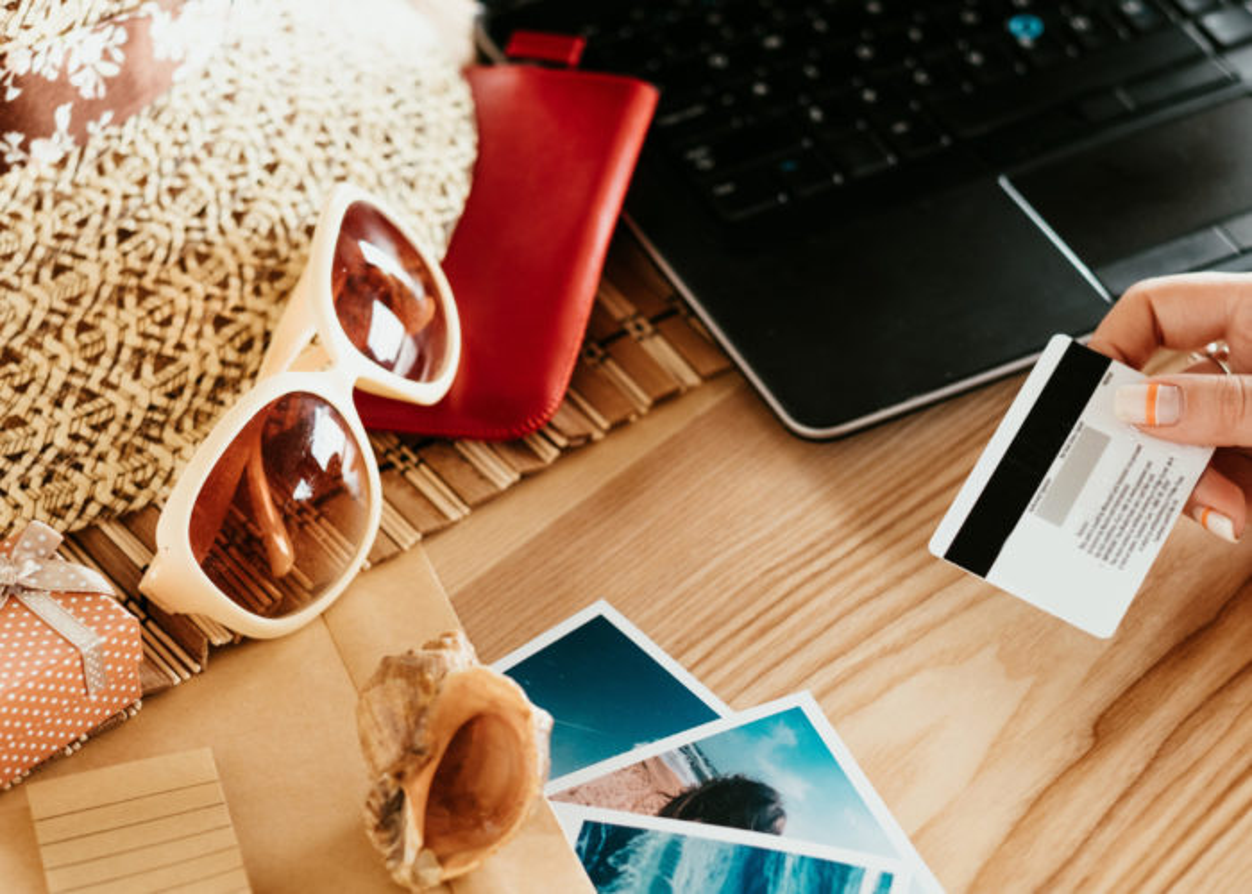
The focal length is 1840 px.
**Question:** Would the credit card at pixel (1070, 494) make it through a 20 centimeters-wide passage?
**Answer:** yes

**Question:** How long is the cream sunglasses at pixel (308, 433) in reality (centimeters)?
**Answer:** ~12.5 centimeters

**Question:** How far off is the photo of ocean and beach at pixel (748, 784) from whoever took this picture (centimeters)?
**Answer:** ~52.1 centimeters

